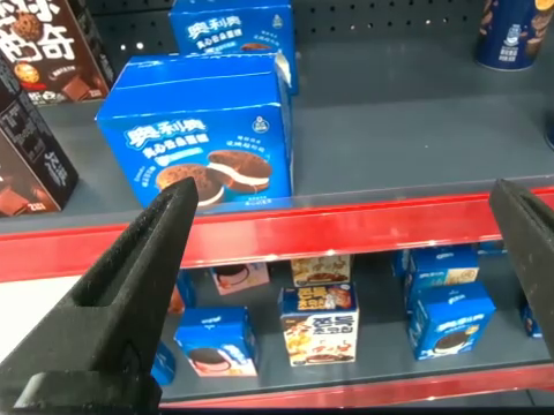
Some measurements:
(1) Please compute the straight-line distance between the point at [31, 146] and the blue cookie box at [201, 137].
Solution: roughly 13.0 cm
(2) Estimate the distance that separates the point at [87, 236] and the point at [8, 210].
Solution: roughly 6.5 cm
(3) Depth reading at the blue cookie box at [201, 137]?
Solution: roughly 24.1 cm
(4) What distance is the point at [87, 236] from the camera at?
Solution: roughly 29.8 cm
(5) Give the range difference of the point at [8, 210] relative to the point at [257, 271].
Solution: roughly -40.0 cm
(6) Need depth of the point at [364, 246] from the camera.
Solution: roughly 30.1 cm
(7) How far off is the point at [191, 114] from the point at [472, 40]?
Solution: roughly 41.5 cm
